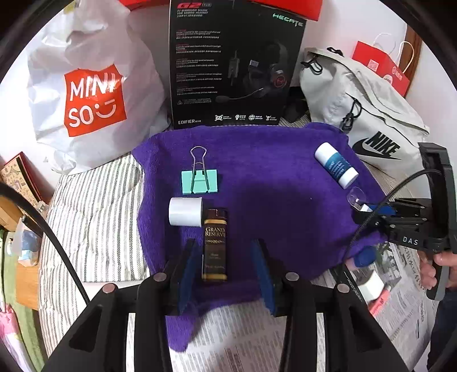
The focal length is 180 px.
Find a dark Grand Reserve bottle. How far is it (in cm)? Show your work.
Position in the image: (215, 246)
Opposite edges: (203, 244), (225, 244)
Span in pixels = 225 - 203 = 22 px
Physical span ≈ 2.1 cm
Depth = focal length * physical span / span in pixels = 180 * 2.1 / 22 = 17.2 cm
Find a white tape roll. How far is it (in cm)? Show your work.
Position in the image: (185, 211)
Opposite edges: (168, 211), (201, 212)
Span in pixels = sqrt((201 - 168)^2 + (212 - 211)^2) = 33 px
Physical span ≈ 3.2 cm
Depth = focal length * physical span / span in pixels = 180 * 3.2 / 33 = 17.5 cm
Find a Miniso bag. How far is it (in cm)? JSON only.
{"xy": [91, 94], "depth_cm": 12.3}
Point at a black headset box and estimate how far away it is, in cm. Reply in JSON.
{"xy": [237, 63], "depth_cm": 20.8}
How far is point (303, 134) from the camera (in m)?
0.263
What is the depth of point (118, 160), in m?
0.237
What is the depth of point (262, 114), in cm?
30.0
